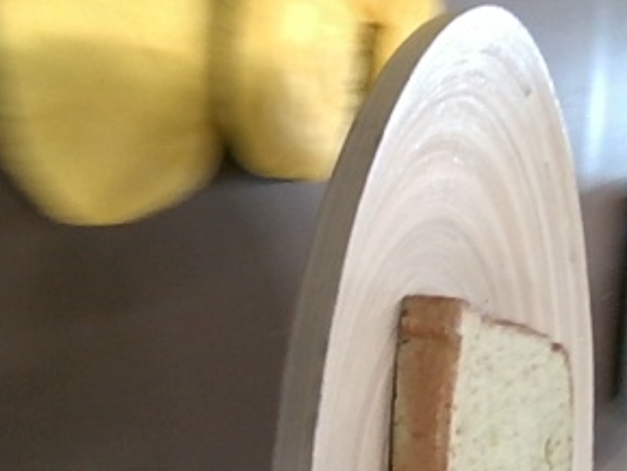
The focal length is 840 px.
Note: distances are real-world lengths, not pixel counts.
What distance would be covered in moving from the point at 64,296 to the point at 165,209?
0.05 metres

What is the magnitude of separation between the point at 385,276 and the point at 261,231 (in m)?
0.16

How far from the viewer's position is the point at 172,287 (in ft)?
1.07

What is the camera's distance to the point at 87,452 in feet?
0.98

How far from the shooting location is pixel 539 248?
28.7 centimetres

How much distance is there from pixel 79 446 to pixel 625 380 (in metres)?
0.62

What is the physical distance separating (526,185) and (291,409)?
6.07 inches

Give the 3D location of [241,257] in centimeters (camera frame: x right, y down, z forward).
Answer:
(-3.0, 1.0, 35.7)

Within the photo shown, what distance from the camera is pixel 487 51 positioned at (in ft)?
0.77

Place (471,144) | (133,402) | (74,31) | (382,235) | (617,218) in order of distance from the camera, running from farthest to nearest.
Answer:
(617,218) > (133,402) > (74,31) > (471,144) > (382,235)

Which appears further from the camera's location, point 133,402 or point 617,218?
point 617,218

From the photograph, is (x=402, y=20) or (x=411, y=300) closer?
(x=411, y=300)

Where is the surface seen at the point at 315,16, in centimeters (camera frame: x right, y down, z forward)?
(0.1, -8.6, 34.8)

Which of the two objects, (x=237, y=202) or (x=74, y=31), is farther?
(x=237, y=202)

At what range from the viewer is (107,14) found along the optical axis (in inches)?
10.97

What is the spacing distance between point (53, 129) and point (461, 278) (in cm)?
13.2

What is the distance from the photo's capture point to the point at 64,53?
265 millimetres

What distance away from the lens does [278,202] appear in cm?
37.4

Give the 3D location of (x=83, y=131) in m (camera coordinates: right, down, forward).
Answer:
(-0.072, -0.032, 0.271)

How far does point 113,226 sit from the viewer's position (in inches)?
11.91

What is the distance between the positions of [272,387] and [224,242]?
7.5cm

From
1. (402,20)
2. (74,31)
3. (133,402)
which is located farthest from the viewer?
(402,20)

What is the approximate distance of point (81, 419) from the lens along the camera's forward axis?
295 millimetres
